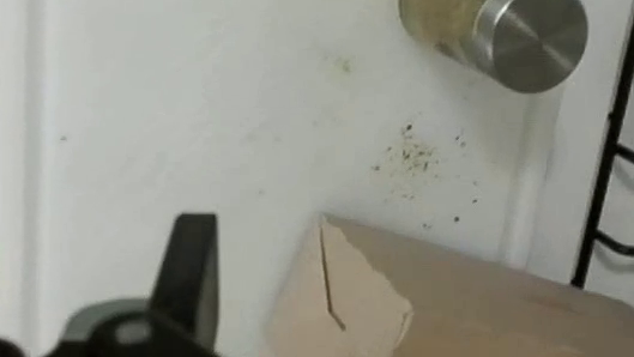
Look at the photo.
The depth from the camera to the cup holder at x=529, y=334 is 15 inches.
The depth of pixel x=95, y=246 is 16 inches.
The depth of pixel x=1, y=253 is 16 inches.
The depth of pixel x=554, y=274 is 22 inches.
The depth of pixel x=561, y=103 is 20 inches.
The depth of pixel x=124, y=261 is 17 inches.
